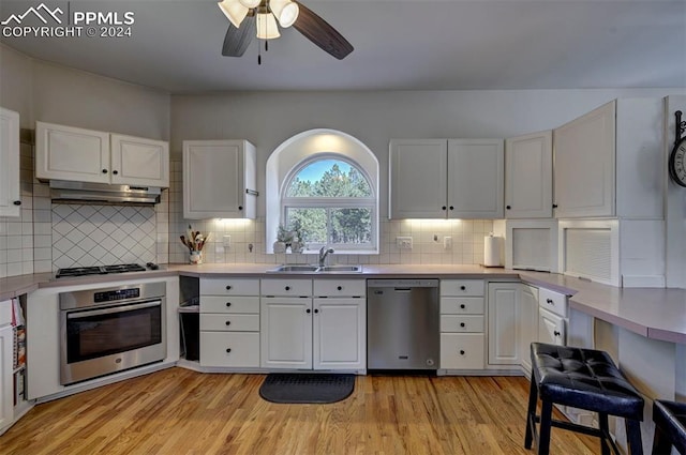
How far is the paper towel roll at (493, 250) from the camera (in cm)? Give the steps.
Edge pixels: (492, 234), (492, 267)
Actual size ≈ 30.7 cm
Apparent size = 267 - 234 = 33 px
Focal length ≈ 330 px
Depth = focal length * actual size / apparent size = 330 * 30.7 / 33 = 307.0 cm
